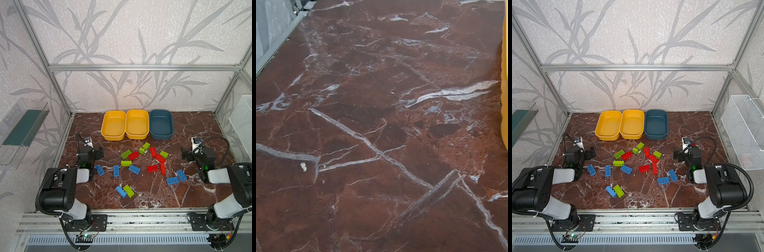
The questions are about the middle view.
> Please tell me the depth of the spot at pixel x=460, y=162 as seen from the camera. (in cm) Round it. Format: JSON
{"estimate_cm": 20}
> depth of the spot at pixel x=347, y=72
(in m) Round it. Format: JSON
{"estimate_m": 0.29}
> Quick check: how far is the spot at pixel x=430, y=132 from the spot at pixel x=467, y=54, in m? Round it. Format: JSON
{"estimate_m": 0.12}
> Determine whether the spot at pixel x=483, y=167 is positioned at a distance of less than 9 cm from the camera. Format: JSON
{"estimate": false}
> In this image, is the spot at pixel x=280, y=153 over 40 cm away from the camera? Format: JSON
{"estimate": false}
